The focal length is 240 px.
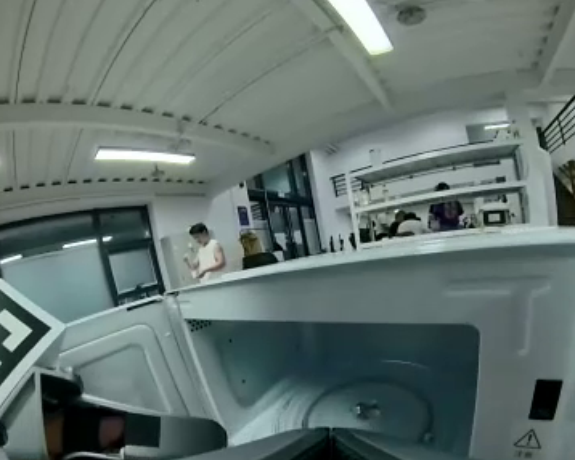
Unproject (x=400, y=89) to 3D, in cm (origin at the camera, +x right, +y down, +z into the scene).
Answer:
(128.6, -181.2, 280.4)

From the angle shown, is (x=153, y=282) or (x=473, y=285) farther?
(x=153, y=282)

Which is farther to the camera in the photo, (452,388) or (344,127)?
(344,127)

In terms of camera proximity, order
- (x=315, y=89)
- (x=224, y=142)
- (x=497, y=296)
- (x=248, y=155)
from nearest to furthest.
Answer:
(x=497, y=296) < (x=315, y=89) < (x=224, y=142) < (x=248, y=155)

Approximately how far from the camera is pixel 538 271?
0.06 metres

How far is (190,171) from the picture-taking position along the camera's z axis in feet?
14.43

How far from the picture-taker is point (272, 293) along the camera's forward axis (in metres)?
0.15

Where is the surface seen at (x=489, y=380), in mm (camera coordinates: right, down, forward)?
(82, 56, 65)

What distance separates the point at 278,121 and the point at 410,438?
3.70 meters

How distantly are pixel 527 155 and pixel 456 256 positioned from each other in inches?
121.55

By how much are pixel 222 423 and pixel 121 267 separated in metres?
4.64

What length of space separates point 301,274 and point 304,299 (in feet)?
0.05

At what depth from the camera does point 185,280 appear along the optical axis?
4052 millimetres

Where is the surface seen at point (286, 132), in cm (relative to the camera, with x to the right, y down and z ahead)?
(-3.7, -147.0, 380.5)

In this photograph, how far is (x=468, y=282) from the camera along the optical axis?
0.07 metres

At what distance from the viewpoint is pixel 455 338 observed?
252 millimetres

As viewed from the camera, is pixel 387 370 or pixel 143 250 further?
pixel 143 250

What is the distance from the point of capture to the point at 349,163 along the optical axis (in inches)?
197.26

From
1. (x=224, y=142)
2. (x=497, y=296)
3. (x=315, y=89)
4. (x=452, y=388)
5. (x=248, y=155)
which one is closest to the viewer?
(x=497, y=296)

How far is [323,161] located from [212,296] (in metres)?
5.21

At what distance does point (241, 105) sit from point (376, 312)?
3.27 metres

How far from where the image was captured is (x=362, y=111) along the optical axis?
325.2cm

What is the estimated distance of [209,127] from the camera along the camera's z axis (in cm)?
322.8
